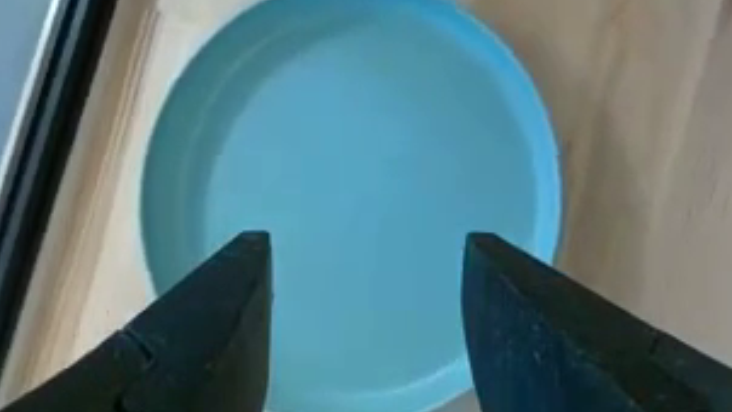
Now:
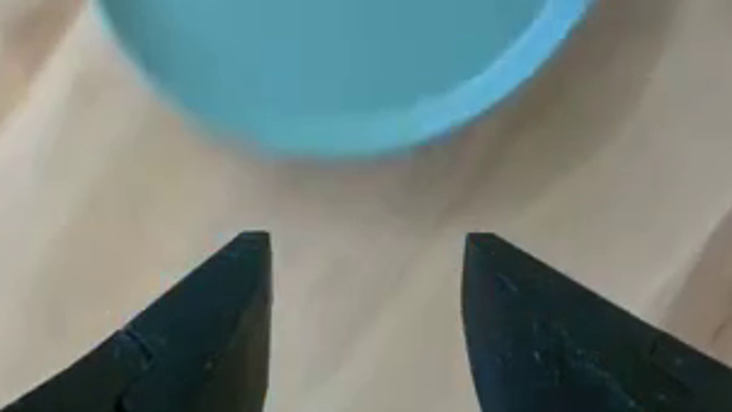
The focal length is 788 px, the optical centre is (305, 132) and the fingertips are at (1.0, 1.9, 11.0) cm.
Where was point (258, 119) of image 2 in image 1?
[318, 393]
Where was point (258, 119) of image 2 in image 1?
[318, 393]
